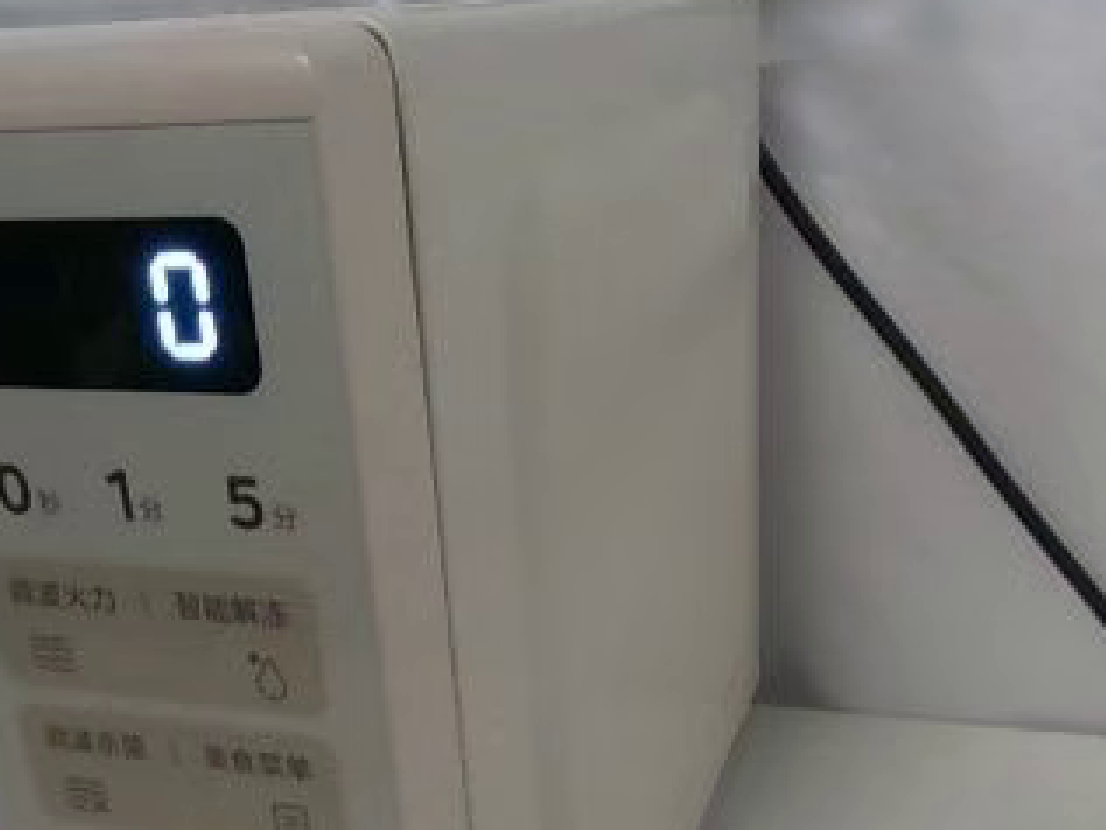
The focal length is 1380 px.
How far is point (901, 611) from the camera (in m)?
0.505
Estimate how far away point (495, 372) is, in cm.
22.7
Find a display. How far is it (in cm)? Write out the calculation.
Position in the image: (50, 302)
Edges: (91, 222), (91, 386)
Apparent span = 386 - 222 = 164 px
Actual span ≈ 2.3 cm
Depth = focal length · actual span / apparent span = 1380 · 2.3 / 164 = 19.4 cm
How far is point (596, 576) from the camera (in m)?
0.296
